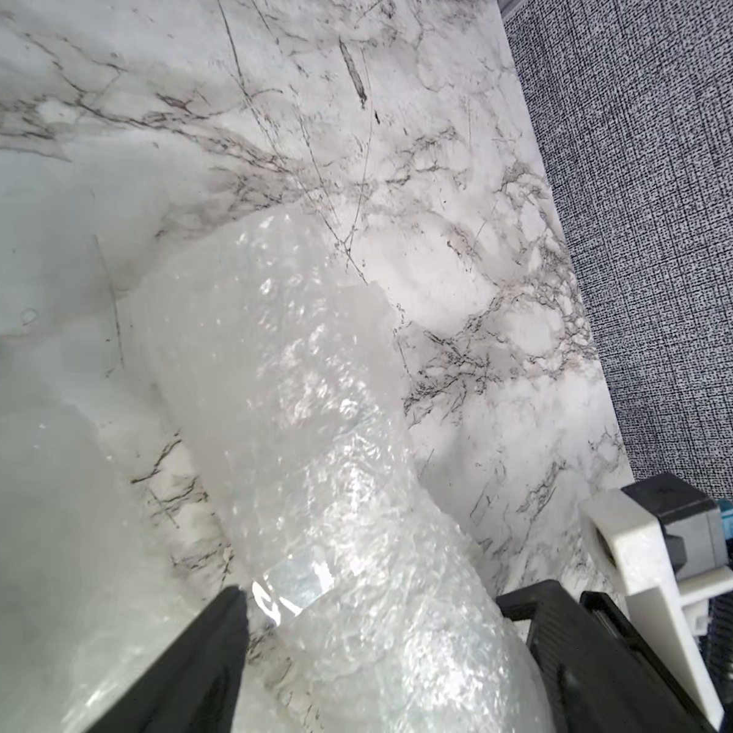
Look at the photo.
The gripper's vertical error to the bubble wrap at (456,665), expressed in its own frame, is 0.070 meters down.
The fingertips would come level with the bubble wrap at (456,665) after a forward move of 0.027 meters.
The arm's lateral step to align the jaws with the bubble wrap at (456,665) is 0.026 meters to the right.
